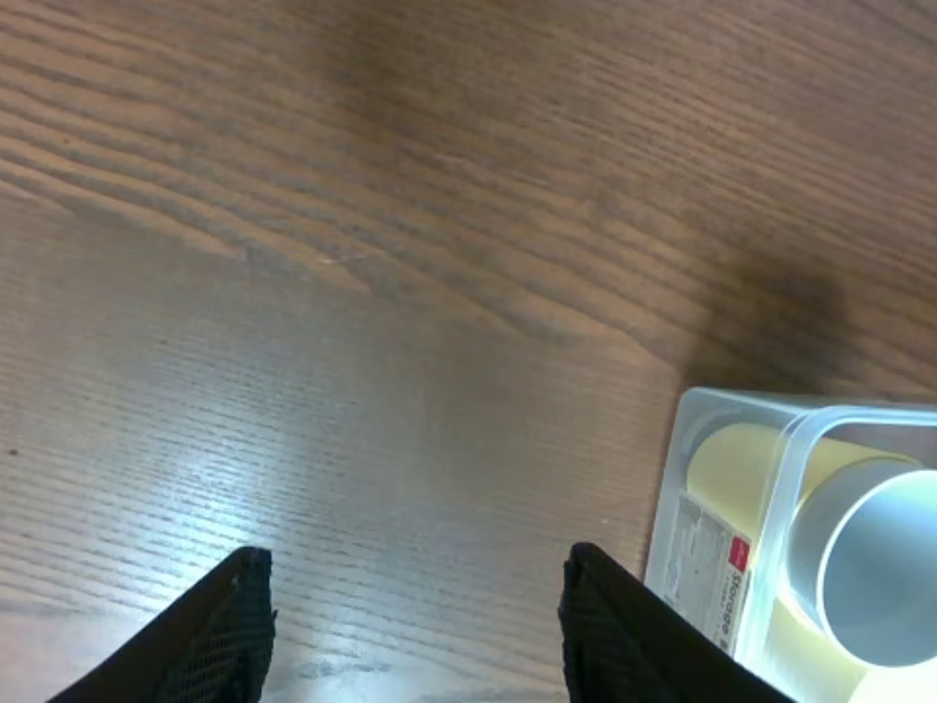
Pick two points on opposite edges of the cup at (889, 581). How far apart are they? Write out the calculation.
Actual size ~ 7.4 cm
Edges: (872, 665), (914, 466)
Size in pixels = sqrt((914 - 872)**2 + (665 - 466)**2) = 203 px
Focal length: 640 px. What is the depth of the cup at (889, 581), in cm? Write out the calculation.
Distance from the camera = focal length * actual size / size in pixels = 640 * 7.4 / 203 = 23.3 cm
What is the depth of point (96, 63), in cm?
26.7
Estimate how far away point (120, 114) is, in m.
0.271
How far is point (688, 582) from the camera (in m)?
0.287
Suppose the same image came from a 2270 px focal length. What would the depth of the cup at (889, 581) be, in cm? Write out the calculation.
Distance from the camera = focal length * actual size / size in pixels = 2270 * 7.4 / 203 = 82.7 cm
